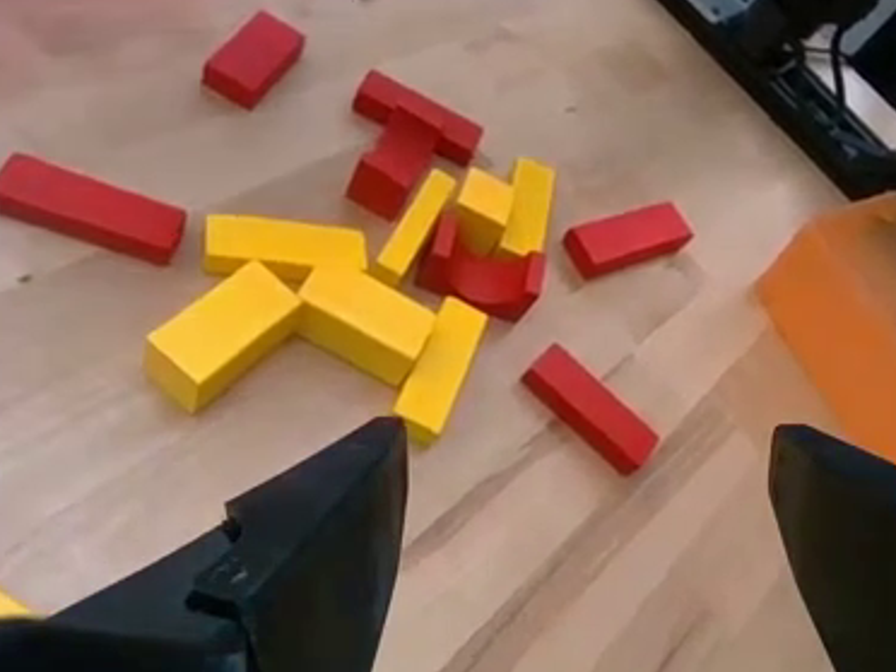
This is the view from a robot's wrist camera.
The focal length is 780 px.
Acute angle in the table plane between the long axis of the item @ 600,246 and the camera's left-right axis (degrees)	30
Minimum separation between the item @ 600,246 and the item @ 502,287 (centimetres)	3.7
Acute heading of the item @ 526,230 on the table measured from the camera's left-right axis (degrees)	78
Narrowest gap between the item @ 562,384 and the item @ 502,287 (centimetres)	2.5
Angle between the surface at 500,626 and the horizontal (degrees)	0
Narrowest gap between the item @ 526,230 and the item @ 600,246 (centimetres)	1.5
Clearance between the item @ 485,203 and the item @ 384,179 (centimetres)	2.3
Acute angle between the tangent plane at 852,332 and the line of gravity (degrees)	0
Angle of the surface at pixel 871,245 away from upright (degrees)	84
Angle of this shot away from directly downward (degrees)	36
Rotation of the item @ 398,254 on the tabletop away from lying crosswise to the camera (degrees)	68
